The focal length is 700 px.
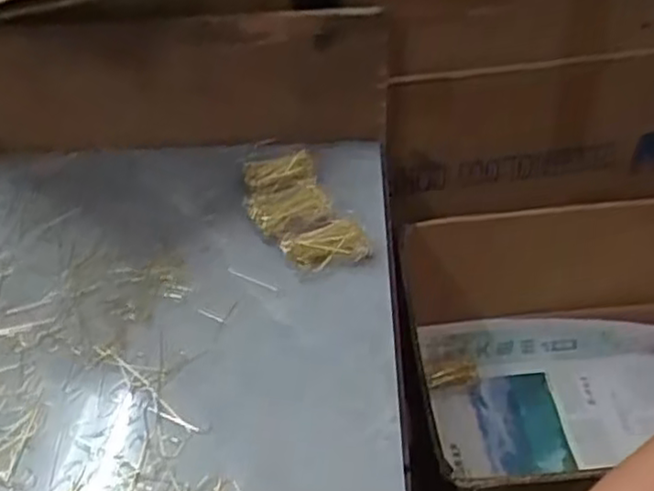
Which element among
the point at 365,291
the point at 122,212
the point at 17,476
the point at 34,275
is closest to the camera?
the point at 17,476

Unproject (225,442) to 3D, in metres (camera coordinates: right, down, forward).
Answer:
(-0.067, 0.130, 0.460)

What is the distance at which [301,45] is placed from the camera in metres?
0.712

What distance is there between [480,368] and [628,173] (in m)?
0.314

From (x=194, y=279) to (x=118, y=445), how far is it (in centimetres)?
17.5

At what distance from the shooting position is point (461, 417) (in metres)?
0.824

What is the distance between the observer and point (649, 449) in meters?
0.387

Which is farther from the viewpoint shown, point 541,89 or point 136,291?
point 541,89

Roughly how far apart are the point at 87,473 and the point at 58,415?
0.059m

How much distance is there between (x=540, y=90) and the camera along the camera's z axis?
0.813m

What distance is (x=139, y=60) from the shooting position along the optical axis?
0.759 m

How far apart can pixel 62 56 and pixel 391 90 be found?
1.186 ft

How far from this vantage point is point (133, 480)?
1.454 ft

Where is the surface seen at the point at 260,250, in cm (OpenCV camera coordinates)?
(-6.0, 0.5, 62.9)

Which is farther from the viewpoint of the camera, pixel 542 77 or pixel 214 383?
pixel 542 77

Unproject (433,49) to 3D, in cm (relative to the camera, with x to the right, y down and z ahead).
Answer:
(11.6, -21.4, 76.1)

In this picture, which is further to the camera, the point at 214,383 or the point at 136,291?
the point at 136,291

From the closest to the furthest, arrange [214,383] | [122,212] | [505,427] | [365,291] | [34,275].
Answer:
[214,383] → [365,291] → [34,275] → [122,212] → [505,427]

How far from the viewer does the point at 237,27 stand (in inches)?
26.56

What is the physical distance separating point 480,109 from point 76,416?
560 mm

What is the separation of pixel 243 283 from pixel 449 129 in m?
0.364

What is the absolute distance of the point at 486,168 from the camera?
0.867 m

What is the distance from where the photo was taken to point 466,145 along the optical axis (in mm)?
846
